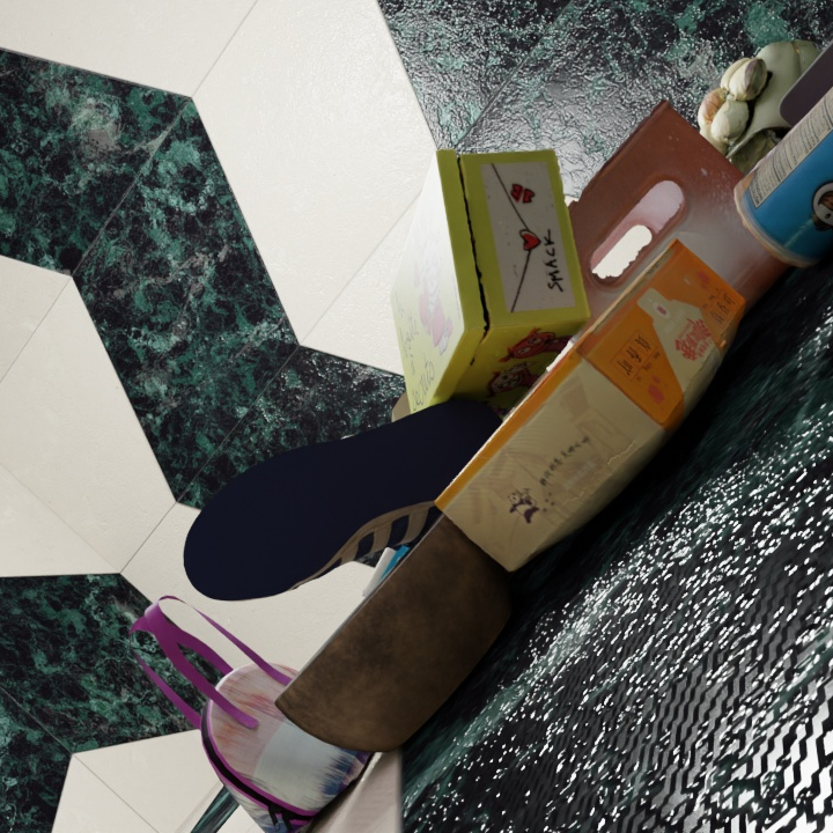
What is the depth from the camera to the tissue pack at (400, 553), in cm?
87.1
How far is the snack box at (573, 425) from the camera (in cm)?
64.7
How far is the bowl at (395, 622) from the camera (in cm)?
64.9
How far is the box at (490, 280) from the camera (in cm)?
72.2
